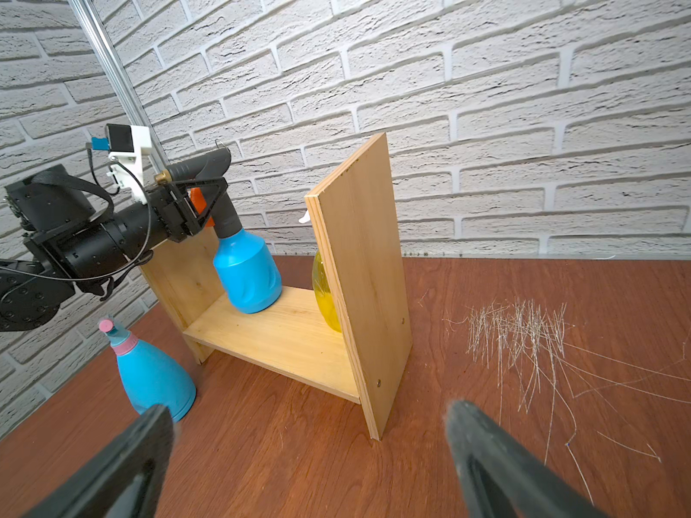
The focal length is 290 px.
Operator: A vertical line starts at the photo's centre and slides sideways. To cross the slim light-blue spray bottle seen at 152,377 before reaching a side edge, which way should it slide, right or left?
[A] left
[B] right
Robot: [A] left
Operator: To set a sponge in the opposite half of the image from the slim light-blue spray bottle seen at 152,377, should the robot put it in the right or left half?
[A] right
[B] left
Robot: [A] right
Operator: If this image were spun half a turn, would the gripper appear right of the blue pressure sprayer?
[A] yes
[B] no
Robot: [B] no
